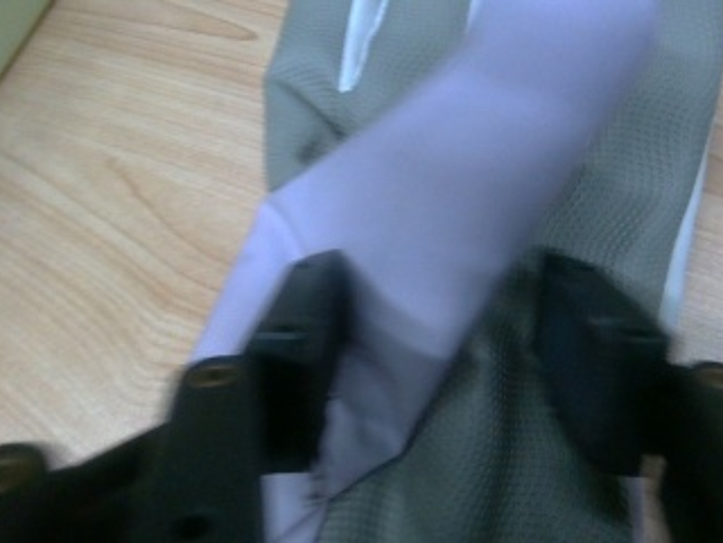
Prompt: what is distance of the glove at x=477, y=170 to the camera
I need it in centimeters. Tell me briefly.
Response: About 10 cm from the camera.

Prompt: Need depth of point x=640, y=331 from the camera. I need it in centimeters. Tell me briefly.
Response: Roughly 7 cm.

Prompt: Does point x=604, y=372 sit beyond the 5 cm mark from the camera? Return a boolean.
Response: true

Prompt: Give me the range from the camera to point x=482, y=365. I need it in centimeters. Tell me briefly.
Response: Its depth is about 10 cm.

Prompt: Using depth, how far is point x=640, y=331 from point x=697, y=494, in centimeters? Tell me briefly.
Response: It's about 2 cm.

Prompt: If you measured from the camera, how much farther would point x=152, y=270 be than point x=552, y=107, in centimeters? Tell me briefly.
Response: It's 5 cm farther away.

Prompt: What distance is point x=86, y=322 from the camera at, in centimeters? Tell me briefly.
Response: 15 cm, roughly.

Prompt: what is distance of point x=697, y=494 to the camera
I need it in centimeters. Tell me briefly.
Response: Looks like 6 cm.

